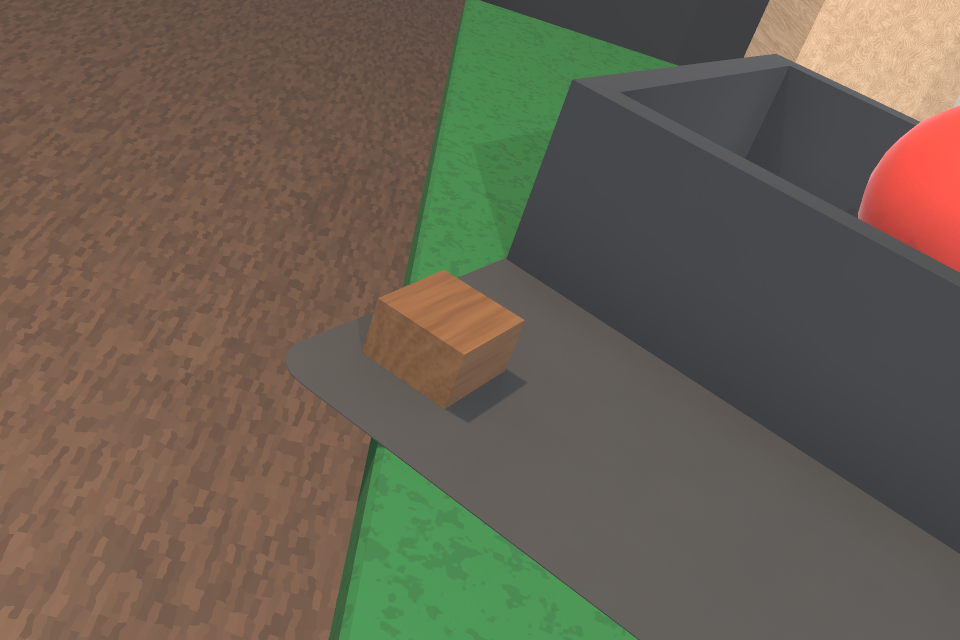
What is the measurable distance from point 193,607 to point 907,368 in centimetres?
82.7

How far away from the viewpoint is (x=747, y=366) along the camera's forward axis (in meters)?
0.342

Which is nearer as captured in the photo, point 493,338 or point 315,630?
point 493,338

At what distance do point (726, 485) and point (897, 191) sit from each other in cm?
11.0

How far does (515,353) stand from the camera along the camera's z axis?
33.4 centimetres

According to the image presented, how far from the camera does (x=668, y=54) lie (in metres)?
3.256

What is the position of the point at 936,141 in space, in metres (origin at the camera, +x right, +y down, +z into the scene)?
(0.144, -0.056, 0.316)

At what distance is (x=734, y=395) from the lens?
13.67 inches

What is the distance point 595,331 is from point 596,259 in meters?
0.026

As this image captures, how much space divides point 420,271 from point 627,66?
39.7 centimetres

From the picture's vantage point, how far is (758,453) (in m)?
0.328

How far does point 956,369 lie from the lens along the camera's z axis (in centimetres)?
30.1

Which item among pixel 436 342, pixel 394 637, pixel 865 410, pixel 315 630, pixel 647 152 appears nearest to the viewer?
pixel 394 637

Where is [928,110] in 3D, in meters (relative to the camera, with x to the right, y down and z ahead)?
(0.793, -0.370, 1.769)

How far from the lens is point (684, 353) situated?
1.164 ft

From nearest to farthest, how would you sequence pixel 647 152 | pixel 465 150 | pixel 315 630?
pixel 647 152 < pixel 465 150 < pixel 315 630

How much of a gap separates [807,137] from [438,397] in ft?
0.948

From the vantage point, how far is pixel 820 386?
328 mm

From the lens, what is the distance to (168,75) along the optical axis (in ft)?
6.728

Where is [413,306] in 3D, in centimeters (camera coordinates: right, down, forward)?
(-2.0, -0.4, 29.9)

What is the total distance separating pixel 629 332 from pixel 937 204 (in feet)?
0.365

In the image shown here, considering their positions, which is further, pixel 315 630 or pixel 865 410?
pixel 315 630
